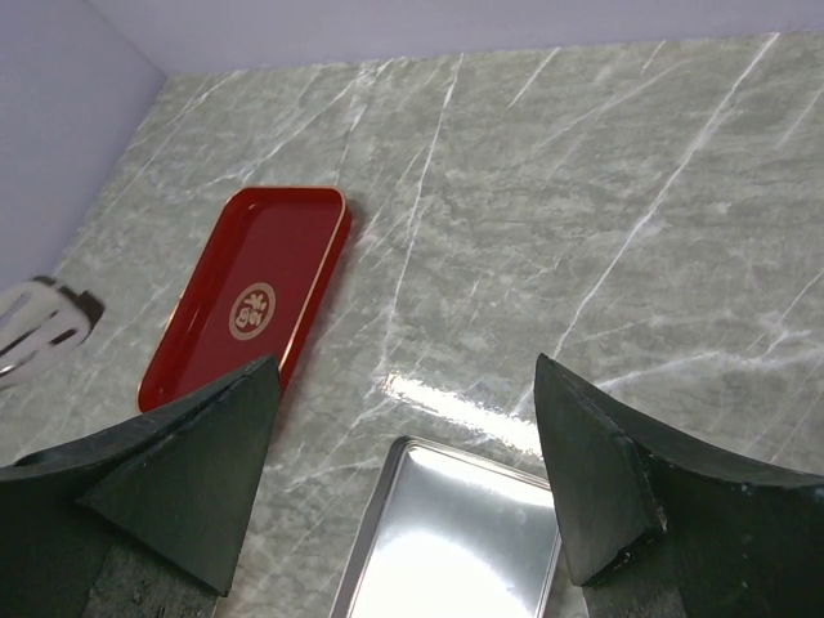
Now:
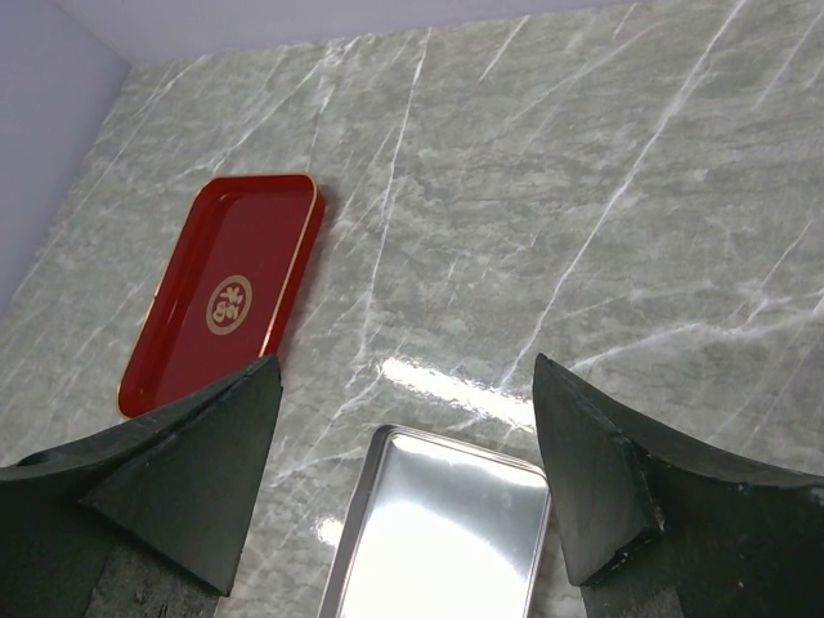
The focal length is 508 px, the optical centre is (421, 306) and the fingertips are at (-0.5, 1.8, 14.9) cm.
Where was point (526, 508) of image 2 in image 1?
[540, 525]
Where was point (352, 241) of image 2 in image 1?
[377, 255]
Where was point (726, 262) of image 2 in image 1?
[747, 293]
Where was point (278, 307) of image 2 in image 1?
[302, 315]
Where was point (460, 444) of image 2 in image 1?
[476, 459]
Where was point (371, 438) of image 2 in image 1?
[388, 448]
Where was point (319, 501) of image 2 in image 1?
[333, 509]
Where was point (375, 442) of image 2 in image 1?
[392, 452]
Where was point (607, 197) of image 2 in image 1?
[630, 225]
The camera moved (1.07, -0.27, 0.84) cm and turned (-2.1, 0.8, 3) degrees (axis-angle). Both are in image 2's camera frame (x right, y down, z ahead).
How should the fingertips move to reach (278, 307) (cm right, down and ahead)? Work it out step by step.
Match in image 1: (302, 315)
Lens distortion: small
Without the rotation = (302, 315) rotated by (2.1, -0.8, -3) degrees = (295, 303)
Disparity in x = 295 − 278 = 17 px
Pixels from centre = 295 − 421 = -126 px
Depth = (focal length × move right − pixels from centre × move ahead) / disparity = (508 × 1.07 − (-126) × 0.84) / 17 = (543.56 − (-105.84)) / 17 = 649.4 / 17 = 38.2 cm
Right of the camera = (x − centre x) × depth / focal length = (278 − 421) × 38.2 / 508 = -10.8 cm
Down from the camera = (y − centre y) × depth / focal length = (307 − 306) × 38.2 / 508 = 0.1 cm
Offset = (right, down, depth) − fingertips = (-10.8, 0.1, 38.2) − (-0.5, 1.8, 14.9) = (-10.3, -1.7, 23.3) cm
Between the fingers? no
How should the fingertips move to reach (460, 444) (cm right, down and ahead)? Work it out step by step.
Match in image 1: (476, 459)
Lens distortion: small
Without the rotation = (476, 459) rotated by (2.1, -0.8, -3) degrees = (476, 436)
Disparity in x = 476 − 460 = 16 px
Pixels from centre = 476 − 421 = 55 px
Depth = (focal length × move right − pixels from centre × move ahead) / disparity = (508 × 1.07 − 55 × 0.84) / 16 = (543.56 − 46.2) / 16 = 497.36 / 16 = 31.1 cm
Right of the camera = (x − centre x) × depth / focal length = (460 − 421) × 31.1 / 508 = 2.4 cm
Down from the camera = (y − centre y) × depth / focal length = (444 − 306) × 31.1 / 508 = 8.4 cm
Offset = (right, down, depth) − fingertips = (2.4, 8.4, 31.1) − (-0.5, 1.8, 14.9) = (2.9, 6.6, 16.2) cm
Between the fingers? no
